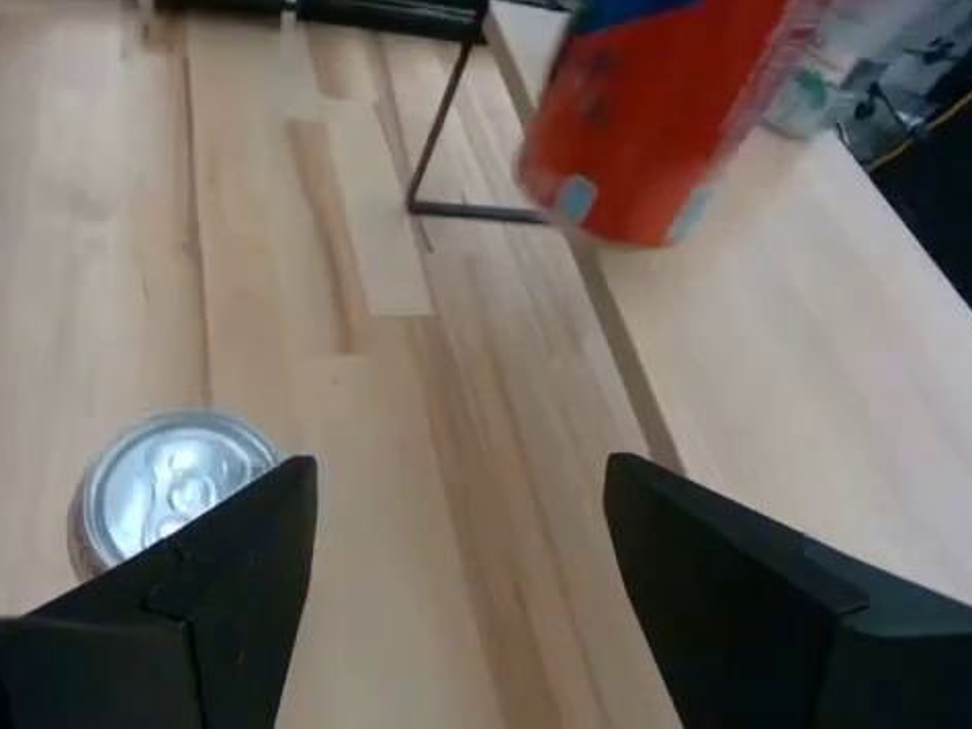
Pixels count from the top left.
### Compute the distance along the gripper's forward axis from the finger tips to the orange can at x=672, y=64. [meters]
about 0.096 meters

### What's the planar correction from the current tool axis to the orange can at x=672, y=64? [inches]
right 2.3 inches, then up 2.7 inches

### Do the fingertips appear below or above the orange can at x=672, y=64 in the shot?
below

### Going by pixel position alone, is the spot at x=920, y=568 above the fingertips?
no

